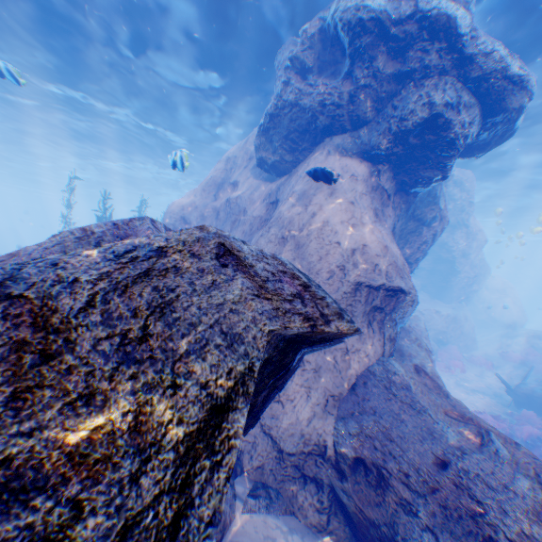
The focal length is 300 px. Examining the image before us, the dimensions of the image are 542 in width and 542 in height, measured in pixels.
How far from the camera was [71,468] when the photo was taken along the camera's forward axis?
1.05 m

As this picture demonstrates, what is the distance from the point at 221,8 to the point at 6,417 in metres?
12.0

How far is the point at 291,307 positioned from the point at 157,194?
44.9 m

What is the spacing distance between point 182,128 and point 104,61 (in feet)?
20.4

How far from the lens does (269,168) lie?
1019 centimetres

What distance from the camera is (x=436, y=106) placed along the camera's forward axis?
6.83 metres

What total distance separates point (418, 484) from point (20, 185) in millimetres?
62175

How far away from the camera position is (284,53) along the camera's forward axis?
33.7 feet

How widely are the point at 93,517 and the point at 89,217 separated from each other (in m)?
77.2

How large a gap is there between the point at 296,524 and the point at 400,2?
10404mm

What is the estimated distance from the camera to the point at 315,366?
5.77m

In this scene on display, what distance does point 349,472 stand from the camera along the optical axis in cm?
465

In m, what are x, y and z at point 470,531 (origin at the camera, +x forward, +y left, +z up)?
(3.63, -2.46, -3.21)

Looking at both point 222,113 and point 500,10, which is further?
point 222,113

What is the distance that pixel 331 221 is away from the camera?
6.97 m

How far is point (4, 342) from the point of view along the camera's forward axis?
3.92ft

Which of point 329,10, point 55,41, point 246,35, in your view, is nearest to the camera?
point 329,10

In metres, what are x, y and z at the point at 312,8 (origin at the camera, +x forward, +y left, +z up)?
(9.18, -1.22, 7.71)

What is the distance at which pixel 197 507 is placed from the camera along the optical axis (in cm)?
115

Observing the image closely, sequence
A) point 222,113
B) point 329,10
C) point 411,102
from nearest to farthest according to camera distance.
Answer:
point 411,102, point 329,10, point 222,113

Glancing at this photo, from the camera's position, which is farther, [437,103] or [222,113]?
[222,113]

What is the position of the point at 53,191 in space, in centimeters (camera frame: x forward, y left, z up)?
(5061, 3649, 1318)
